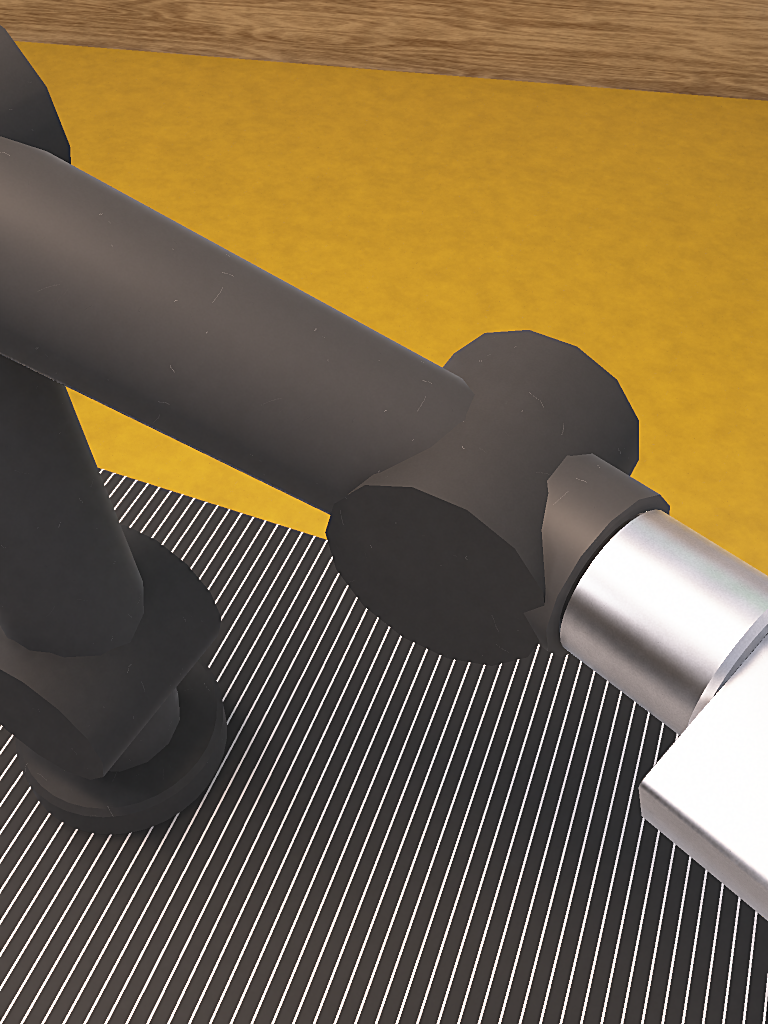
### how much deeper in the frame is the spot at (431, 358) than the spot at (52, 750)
1648 millimetres.

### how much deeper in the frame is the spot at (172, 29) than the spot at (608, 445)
2740 millimetres.

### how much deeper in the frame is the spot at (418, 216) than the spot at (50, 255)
2261 millimetres.

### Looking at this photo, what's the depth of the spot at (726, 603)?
349 millimetres.

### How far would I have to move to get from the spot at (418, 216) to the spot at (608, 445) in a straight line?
2324 millimetres.

